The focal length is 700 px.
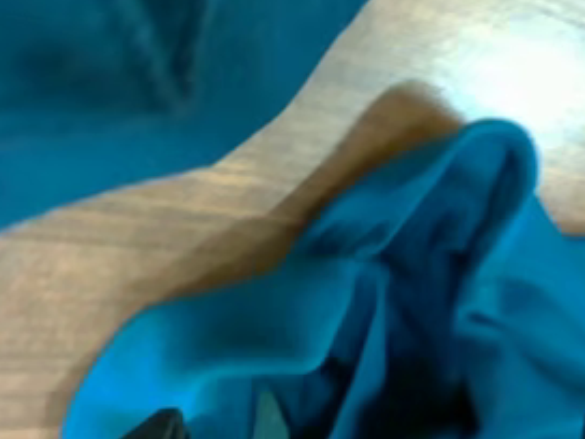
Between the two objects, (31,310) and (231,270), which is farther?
(231,270)

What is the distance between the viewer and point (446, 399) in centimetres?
27.2

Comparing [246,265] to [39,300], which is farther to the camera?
[246,265]

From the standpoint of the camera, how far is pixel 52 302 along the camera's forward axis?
227mm

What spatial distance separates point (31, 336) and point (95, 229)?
39mm

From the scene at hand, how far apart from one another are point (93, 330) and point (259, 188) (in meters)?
0.07

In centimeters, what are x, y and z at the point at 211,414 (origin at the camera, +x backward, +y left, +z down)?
(-24.8, 2.7, 6.7)

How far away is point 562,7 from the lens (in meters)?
0.27

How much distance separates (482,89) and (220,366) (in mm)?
142

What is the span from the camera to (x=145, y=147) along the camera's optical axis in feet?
0.51

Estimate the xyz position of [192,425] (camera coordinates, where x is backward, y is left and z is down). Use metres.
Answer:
(-0.246, 0.033, 0.070)

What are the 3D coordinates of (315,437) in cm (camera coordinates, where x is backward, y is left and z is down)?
(-26.7, -0.9, 8.2)

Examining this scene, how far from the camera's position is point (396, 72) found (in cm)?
24.7

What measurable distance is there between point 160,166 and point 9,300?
87 mm

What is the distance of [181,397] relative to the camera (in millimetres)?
233

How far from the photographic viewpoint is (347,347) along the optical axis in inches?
10.21

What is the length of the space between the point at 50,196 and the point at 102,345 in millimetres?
100

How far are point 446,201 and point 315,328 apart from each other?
0.240 feet

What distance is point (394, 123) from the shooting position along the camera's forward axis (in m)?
0.25

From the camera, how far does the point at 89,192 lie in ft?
0.52

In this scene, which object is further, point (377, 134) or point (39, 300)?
point (377, 134)
